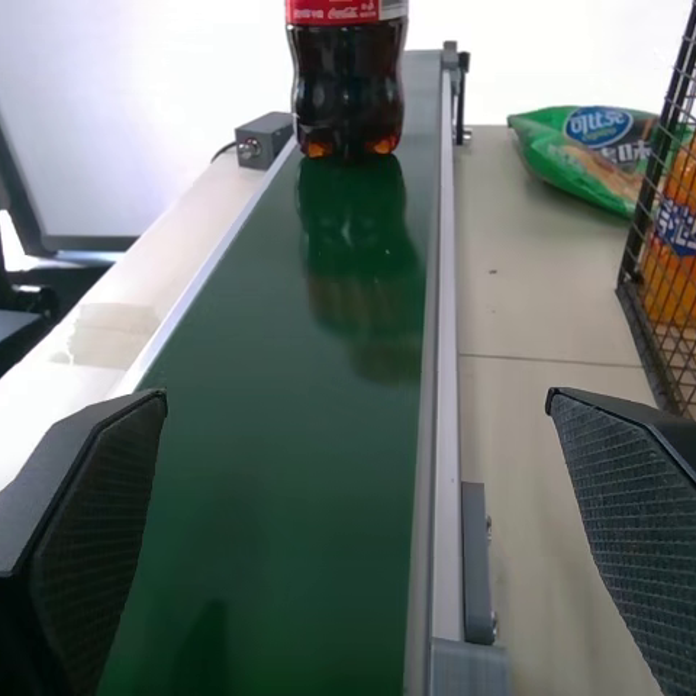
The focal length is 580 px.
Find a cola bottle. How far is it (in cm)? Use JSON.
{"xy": [345, 74], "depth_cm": 27.8}
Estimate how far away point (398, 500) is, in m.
0.122
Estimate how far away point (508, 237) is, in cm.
37.4
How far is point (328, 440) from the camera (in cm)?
13.6
